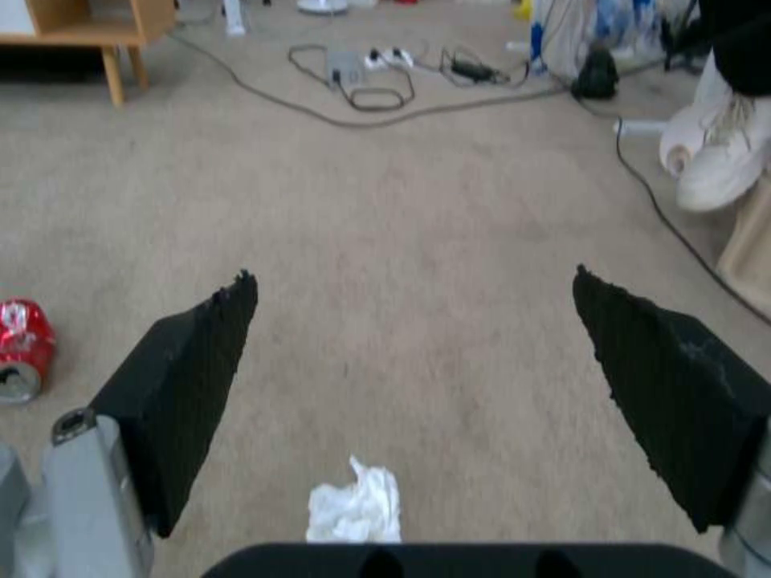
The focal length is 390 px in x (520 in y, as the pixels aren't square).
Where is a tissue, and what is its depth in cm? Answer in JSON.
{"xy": [356, 507], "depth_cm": 45.9}
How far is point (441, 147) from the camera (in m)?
1.181
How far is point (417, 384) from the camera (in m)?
0.596
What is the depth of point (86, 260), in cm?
75.2
